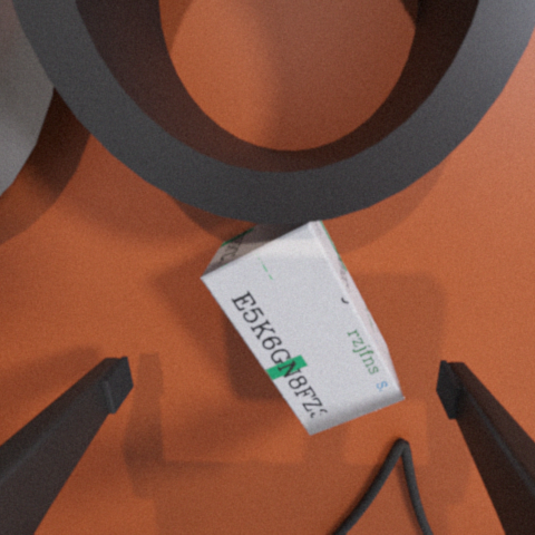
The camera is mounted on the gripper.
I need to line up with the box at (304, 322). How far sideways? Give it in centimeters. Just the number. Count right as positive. 0.8
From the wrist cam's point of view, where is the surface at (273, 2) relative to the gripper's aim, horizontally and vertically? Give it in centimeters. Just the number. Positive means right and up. [-0.2, 11.4]
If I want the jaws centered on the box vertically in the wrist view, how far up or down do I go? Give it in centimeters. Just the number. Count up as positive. 2.5
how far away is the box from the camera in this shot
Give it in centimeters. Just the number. 11.2
